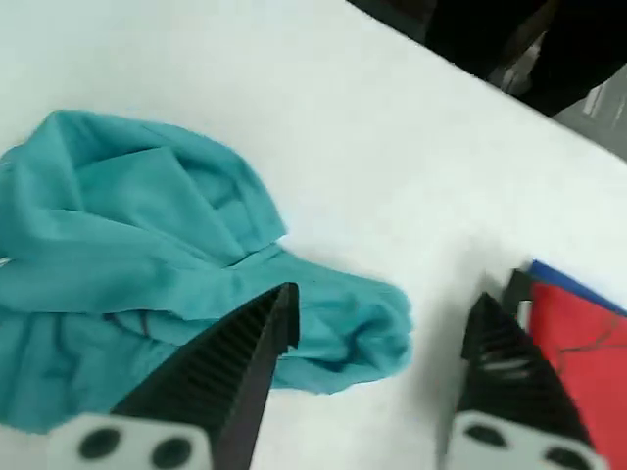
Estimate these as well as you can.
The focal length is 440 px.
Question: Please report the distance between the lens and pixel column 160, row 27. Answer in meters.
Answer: 0.326 m

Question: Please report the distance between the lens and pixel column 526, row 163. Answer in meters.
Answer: 0.343 m

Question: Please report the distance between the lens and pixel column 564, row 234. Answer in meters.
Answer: 0.333 m

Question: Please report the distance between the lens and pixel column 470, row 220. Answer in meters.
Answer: 0.325 m

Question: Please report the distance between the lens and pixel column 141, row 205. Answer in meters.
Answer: 0.271 m

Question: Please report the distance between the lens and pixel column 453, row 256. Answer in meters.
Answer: 0.317 m

